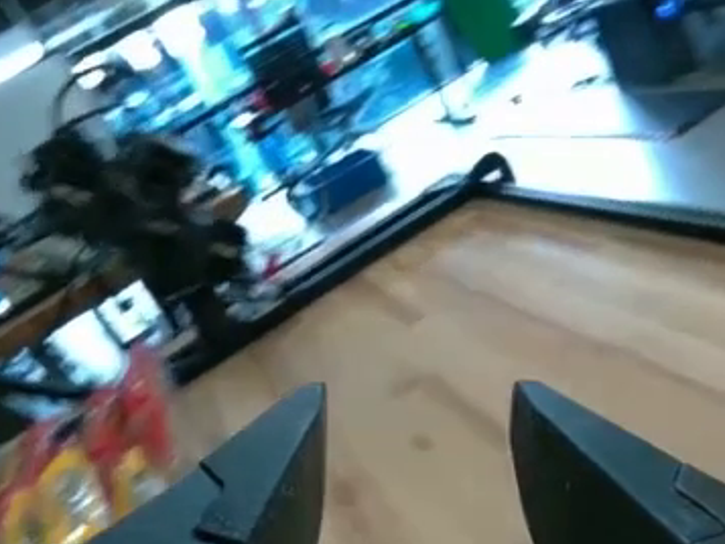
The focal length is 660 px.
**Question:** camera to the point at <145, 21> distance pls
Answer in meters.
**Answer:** Around 3.892 m

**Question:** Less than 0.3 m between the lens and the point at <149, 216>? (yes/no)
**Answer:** No

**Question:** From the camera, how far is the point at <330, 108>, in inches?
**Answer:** Around 171.7 in

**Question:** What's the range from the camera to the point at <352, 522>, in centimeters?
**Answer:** Around 42.3 cm

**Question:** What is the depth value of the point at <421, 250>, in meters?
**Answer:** Around 0.786 m

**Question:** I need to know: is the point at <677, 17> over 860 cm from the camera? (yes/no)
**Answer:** No

